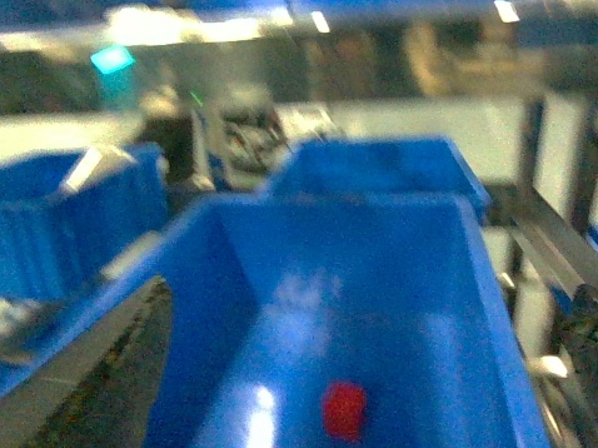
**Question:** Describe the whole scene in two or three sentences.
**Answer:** A large blue bin with a small red object in it fills the middle of a blurry photo. More blue bins can be seen behind it and to the left, among metal frames or rails. Dark, blurry shapes stick in at the lower left and right edges.

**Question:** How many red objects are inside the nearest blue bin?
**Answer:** Just one.

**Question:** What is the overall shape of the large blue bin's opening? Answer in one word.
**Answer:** Rectangular

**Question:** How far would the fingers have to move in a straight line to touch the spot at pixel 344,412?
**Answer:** Approximately 436 mm.

